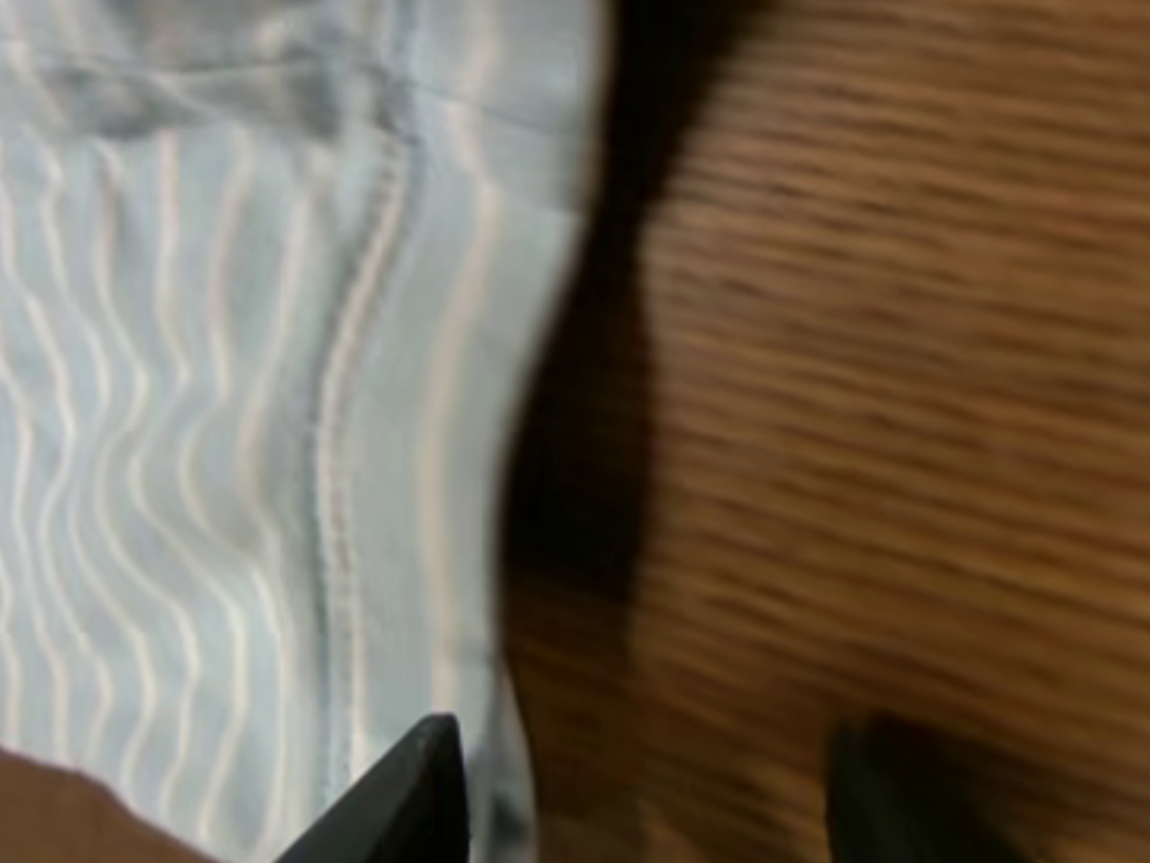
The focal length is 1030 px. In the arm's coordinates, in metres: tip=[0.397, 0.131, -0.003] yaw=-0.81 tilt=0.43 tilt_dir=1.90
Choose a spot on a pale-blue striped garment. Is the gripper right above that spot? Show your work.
Pale-blue striped garment: at (133, 83)
Going straight down, the gripper lands at: (705, 718)
Error right in the image ~ -0.062 m
Error up in the image ~ 0.061 m
Image right, in the arm's axes = (cos(yaw), sin(yaw)) = (cos(-0.81), sin(-0.81)) = (0.689, -0.724)
Image up, in the arm's axes = (-sin(yaw), cos(yaw)) = (0.724, 0.689)
Move = error right * image right + error up * image up = -0.062 * (0.689, -0.724) + 0.061 * (0.724, 0.689) = (0.001, 0.087) m
Target = tip + move = (0.397, 0.131) + (0.001, 0.087) = (0.398, 0.218) m
Length of the move = sqrt(0.001**2 + 0.087**2) = 0.087 m
Lined up (within 0.02 m)? 0.087 >= 0.02, so no
